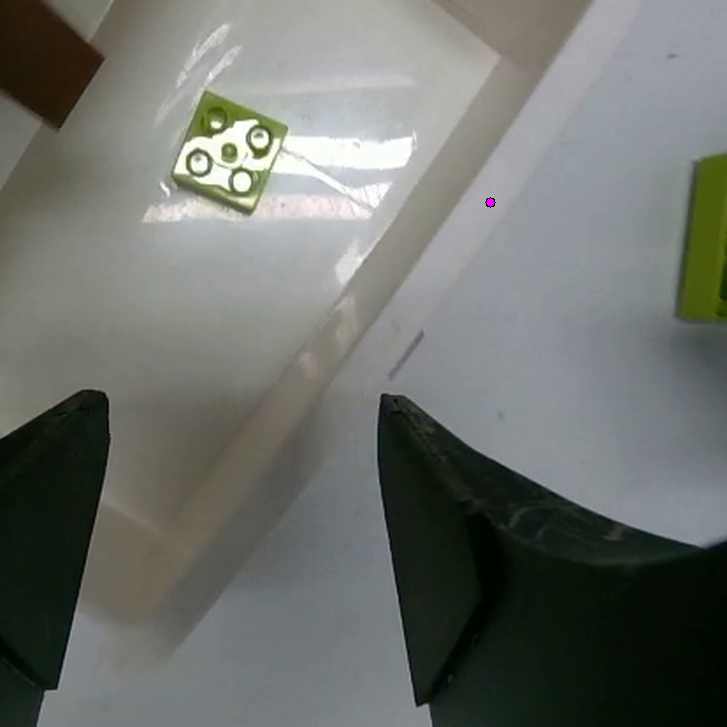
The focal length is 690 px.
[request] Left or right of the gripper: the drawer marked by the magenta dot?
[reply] right
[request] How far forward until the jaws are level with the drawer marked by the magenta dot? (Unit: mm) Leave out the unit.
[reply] 76
